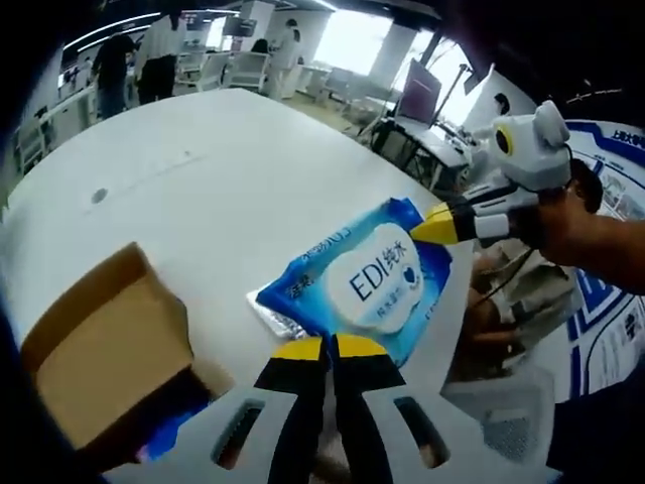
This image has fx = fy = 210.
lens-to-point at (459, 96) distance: 109.0 inches
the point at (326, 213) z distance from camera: 14.0 inches
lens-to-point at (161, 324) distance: 3.6 inches
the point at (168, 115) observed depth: 17.2 inches
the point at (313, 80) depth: 140.5 inches
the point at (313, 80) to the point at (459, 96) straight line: 116.7 inches
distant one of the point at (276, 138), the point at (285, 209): the point at (276, 138)
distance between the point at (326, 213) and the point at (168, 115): 24.4 inches
